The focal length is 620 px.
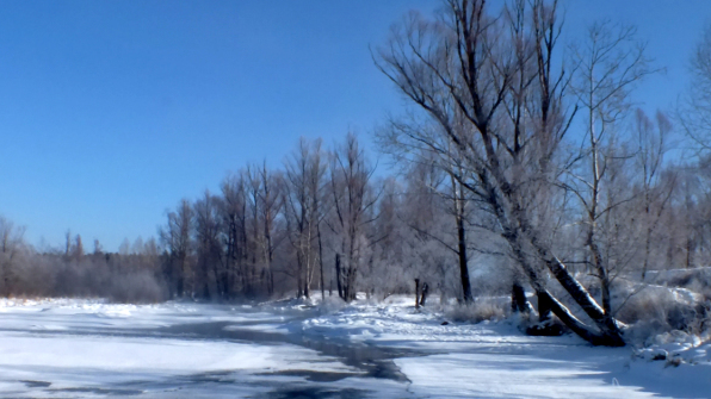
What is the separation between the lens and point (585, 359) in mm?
13535

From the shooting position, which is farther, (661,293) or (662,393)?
(661,293)

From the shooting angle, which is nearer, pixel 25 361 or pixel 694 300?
pixel 25 361

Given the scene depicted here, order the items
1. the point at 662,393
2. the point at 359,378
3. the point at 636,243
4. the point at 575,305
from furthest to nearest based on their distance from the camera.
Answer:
the point at 575,305 → the point at 636,243 → the point at 359,378 → the point at 662,393

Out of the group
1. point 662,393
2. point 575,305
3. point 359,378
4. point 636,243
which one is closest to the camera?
point 662,393

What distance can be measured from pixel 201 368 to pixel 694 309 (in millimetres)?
12378

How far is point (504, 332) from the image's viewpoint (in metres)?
20.0

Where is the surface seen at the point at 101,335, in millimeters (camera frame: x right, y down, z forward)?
(-8033, 4305, 18789)

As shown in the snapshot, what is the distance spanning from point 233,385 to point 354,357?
4.83 m

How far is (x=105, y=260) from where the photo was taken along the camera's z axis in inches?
3032

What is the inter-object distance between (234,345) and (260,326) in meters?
9.68

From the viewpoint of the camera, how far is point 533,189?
1649 centimetres

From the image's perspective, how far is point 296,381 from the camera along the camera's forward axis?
10.2m

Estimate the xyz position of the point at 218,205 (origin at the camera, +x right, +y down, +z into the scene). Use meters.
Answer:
(-13.61, 0.64, 60.52)

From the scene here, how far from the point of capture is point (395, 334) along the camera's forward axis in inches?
803

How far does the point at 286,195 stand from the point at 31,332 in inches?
1289

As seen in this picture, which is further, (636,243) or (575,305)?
(575,305)

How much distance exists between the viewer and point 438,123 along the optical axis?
18.3 meters

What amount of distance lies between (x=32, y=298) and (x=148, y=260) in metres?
20.6

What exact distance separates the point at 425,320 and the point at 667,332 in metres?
11.9

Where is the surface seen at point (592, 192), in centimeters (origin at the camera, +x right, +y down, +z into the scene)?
(613, -15, 1666)

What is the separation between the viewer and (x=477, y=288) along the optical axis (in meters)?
35.1

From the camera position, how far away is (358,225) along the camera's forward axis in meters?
43.6
